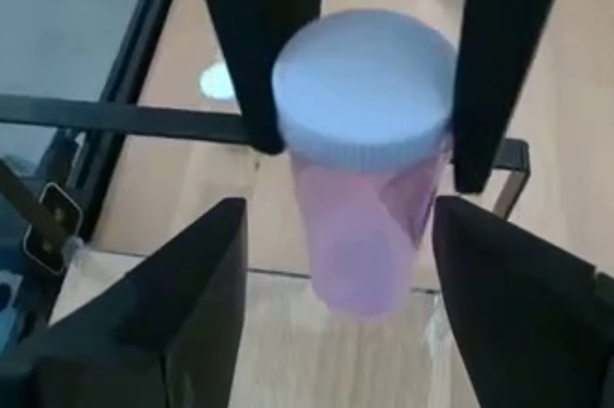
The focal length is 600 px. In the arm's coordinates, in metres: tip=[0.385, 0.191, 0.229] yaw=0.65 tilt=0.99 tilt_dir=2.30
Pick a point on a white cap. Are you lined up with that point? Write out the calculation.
White cap: pixel (357, 152)
Going straight down, the gripper lands at: (351, 224)
Error right in the image ≈ 0.002 m
Error up in the image ≈ -0.006 m, after correcting for the viewing angle (in raw pixels, the point is above the landing spot)
Image right, in the arm's axes = (cos(yaw), sin(yaw)) = (cos(0.65), sin(0.65)) = (0.796, 0.605)
Image up, in the arm's axes = (-sin(yaw), cos(yaw)) = (-0.605, 0.796)
Move = error right × image right + error up × image up = 0.002 × (0.796, 0.605) + (-0.006) × (-0.605, 0.796) = (0.005, -0.004) m
Target = tip + move = (0.385, 0.191) + (0.005, -0.004) = (0.390, 0.187) m
Length of the move = √(0.005² + (-0.004)²) = 0.006 m
Lined up (within 0.02 m)? 0.006 < 0.02, so yes
